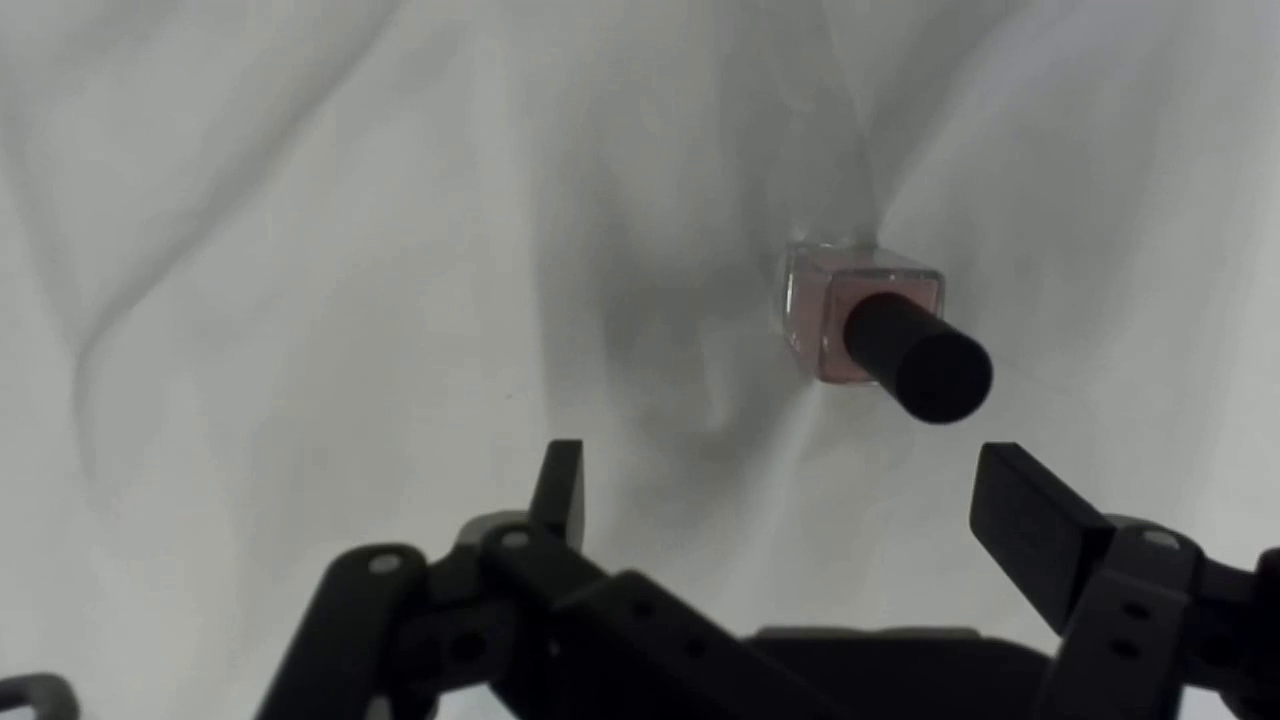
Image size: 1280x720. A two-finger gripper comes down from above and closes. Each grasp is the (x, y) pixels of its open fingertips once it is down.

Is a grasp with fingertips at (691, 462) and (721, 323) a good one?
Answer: No

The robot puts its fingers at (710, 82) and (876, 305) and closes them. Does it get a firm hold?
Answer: No

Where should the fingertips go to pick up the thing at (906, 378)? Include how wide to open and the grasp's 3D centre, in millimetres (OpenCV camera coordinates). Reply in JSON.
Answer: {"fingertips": [[834, 411], [955, 268]], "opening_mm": 39, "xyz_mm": [54, -5, 158]}

